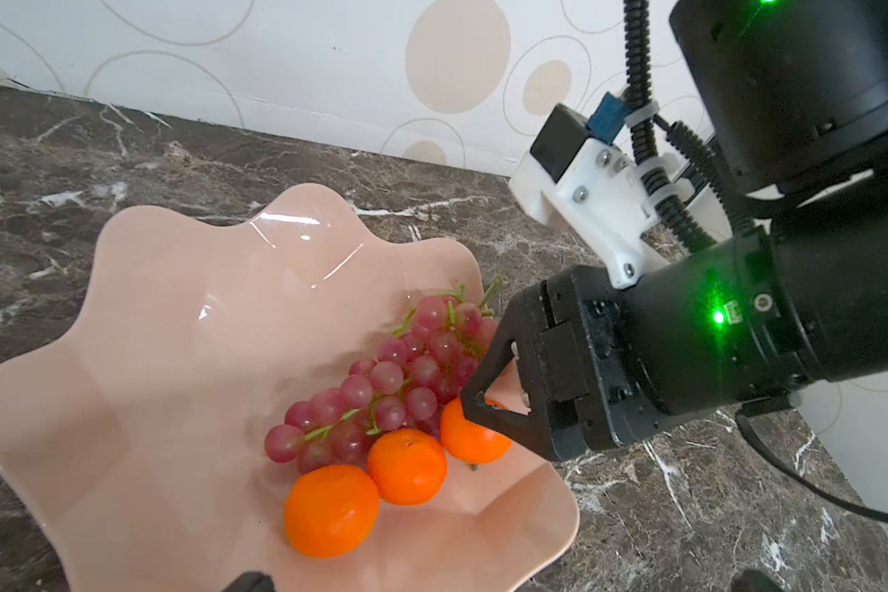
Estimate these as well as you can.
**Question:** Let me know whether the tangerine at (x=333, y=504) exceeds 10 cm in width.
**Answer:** no

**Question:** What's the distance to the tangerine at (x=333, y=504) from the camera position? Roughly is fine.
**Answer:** about 22 cm

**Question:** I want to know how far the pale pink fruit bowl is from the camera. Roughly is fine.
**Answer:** about 20 cm

